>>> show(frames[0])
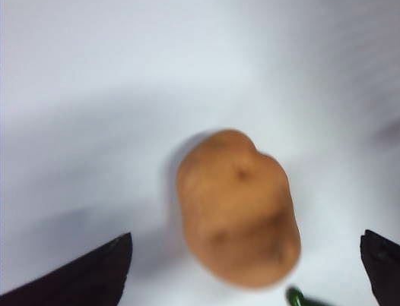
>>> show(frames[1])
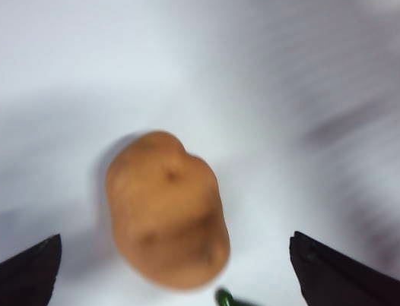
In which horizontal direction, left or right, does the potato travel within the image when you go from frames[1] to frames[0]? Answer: Right.
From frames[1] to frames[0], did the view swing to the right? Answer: No.
